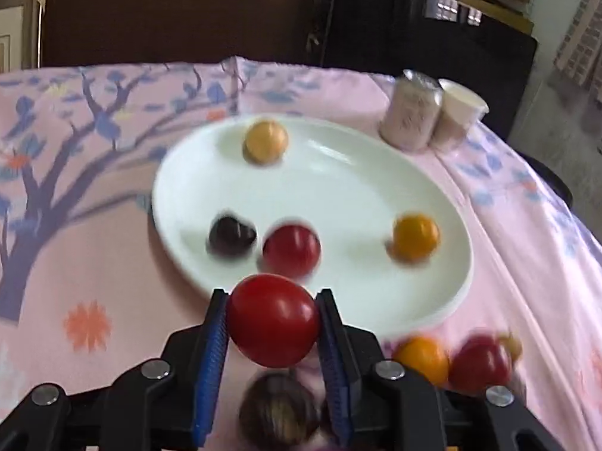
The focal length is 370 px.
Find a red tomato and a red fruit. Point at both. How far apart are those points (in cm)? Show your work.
Red tomato: at (271, 314), depth: about 10.4 cm
Red fruit: at (291, 250), depth: about 23.0 cm
Offset in the image plane: about 1.4 cm
Depth offset = 23.0 - 10.4 = 12.6 cm
Distance = sqrt(offset in the image plane^2 + depth offset^2) = sqrt(1.4^2 + 12.6^2) = 12.7 cm
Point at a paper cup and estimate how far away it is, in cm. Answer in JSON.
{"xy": [462, 107], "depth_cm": 40.5}
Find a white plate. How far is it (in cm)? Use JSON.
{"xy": [337, 180], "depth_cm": 35.2}
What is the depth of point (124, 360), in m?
0.188
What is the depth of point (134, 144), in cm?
34.3
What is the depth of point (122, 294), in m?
0.220
